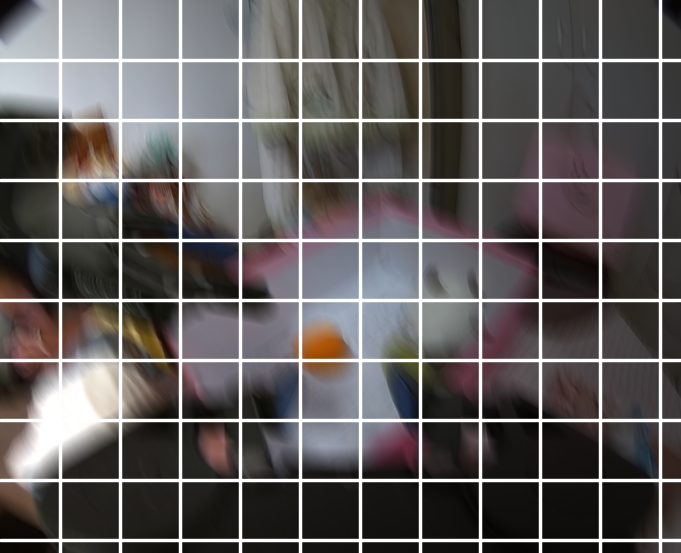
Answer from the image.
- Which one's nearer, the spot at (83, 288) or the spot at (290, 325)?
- The spot at (83, 288).
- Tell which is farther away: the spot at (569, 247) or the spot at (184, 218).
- The spot at (184, 218).
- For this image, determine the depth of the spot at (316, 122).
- About 0.888 m.
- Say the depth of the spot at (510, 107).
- About 0.705 m.
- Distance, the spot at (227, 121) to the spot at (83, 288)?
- About 1.507 m.
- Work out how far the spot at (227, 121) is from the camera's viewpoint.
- About 1.266 m.
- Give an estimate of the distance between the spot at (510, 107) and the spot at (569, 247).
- About 0.437 m.
